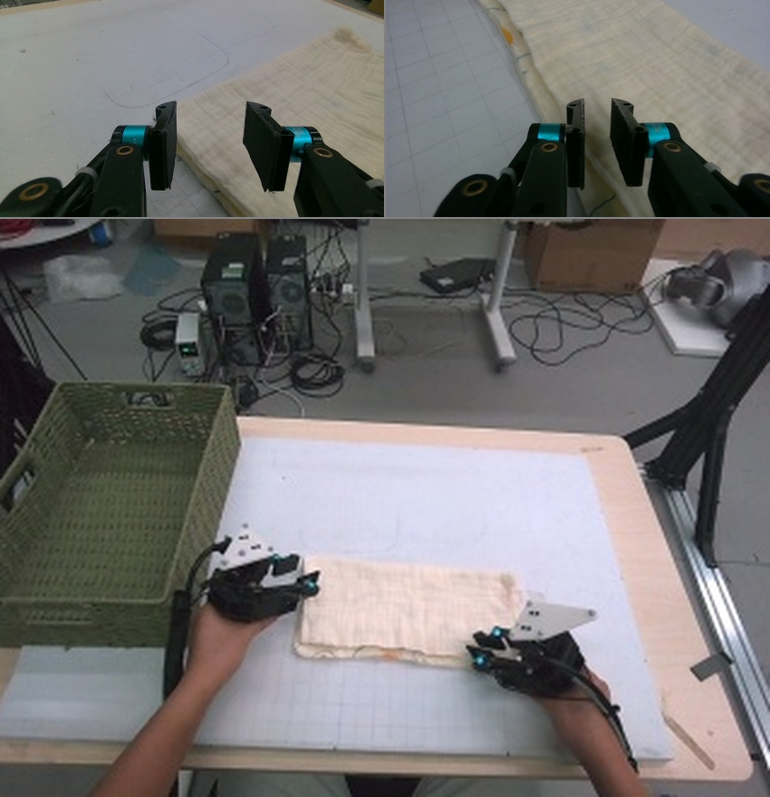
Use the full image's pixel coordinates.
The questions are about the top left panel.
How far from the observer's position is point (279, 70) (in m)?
0.229

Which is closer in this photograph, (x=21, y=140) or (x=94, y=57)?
(x=21, y=140)

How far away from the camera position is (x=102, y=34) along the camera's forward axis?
24.0cm

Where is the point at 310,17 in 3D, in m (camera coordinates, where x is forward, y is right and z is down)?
(0.343, 0.207, -0.160)

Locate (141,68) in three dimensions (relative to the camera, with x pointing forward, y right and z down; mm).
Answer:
(206, -53, -42)

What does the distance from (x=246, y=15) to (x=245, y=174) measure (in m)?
0.272

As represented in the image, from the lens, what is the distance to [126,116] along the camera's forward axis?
163 millimetres

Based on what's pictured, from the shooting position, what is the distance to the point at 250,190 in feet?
0.438

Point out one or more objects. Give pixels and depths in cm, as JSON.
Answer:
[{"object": "cloth", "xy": [317, 85], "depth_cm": 21.7}]

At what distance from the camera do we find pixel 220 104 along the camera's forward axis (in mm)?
183

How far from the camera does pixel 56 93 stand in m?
0.172

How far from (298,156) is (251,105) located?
0.108ft

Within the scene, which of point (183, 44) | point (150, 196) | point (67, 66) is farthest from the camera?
point (183, 44)

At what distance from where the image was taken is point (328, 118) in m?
0.186

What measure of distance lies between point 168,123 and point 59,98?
0.455 ft

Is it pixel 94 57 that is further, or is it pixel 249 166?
pixel 94 57

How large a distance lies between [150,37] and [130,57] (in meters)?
0.048

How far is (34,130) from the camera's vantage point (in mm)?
146
